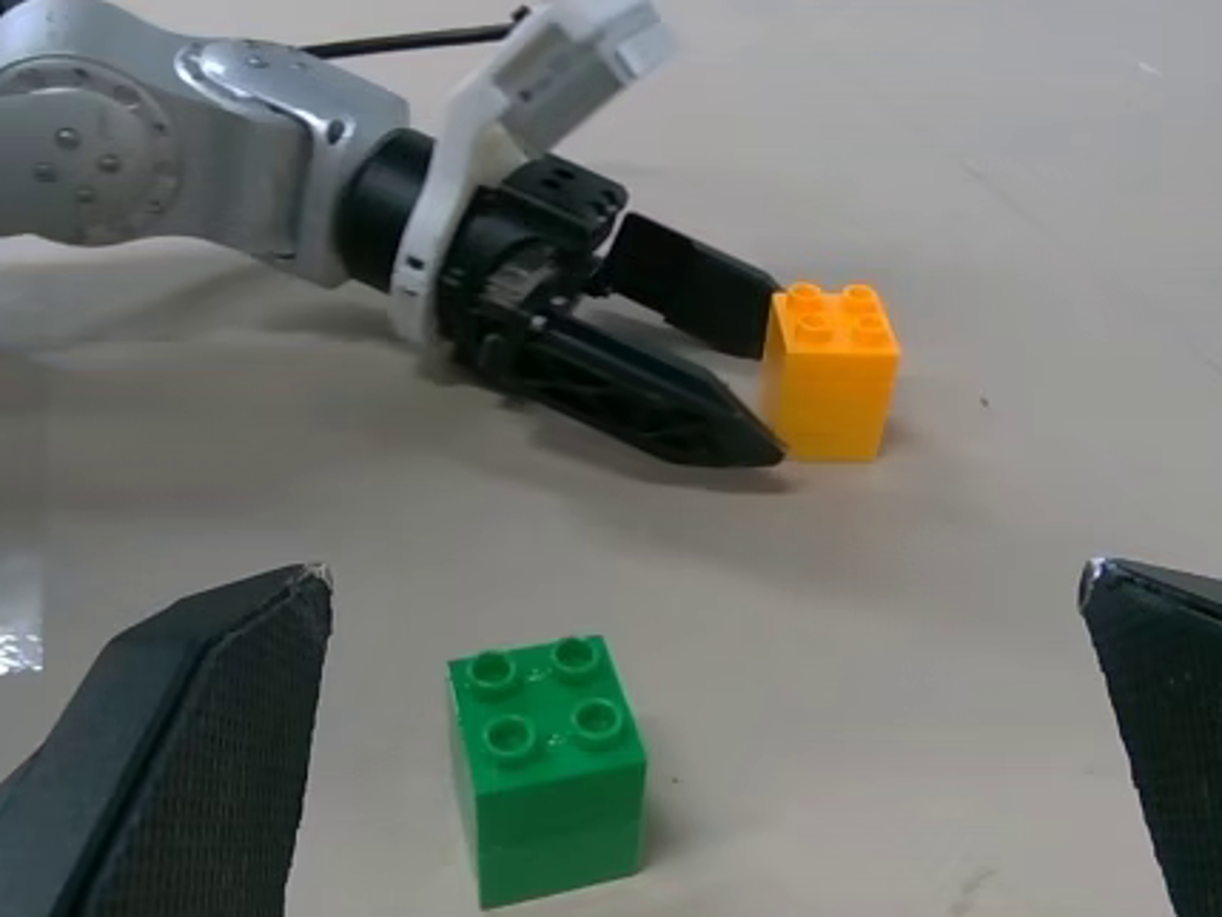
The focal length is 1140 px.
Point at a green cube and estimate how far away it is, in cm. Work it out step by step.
Location: (548, 750)
Opposite edges: (527, 648), (574, 886)
Size in pixels = √((574 − 527)² + (886 − 648)²) = 243 px
True size ≈ 4.4 cm
Depth = focal length × true size / size in pixels = 1140 × 4.4 / 243 = 20.6 cm
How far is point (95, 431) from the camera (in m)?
0.316
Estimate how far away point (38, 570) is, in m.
0.273
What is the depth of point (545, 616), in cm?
26.4
